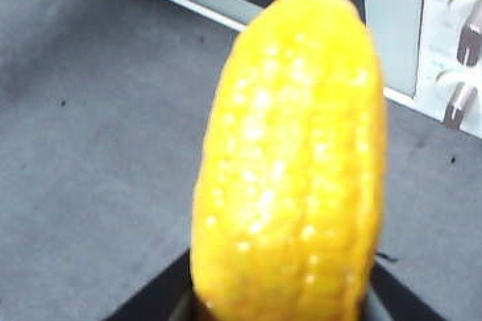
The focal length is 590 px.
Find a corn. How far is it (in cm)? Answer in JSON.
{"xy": [287, 196], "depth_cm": 9.5}
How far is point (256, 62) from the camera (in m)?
0.10
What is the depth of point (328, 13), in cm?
10.3
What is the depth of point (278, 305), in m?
0.10
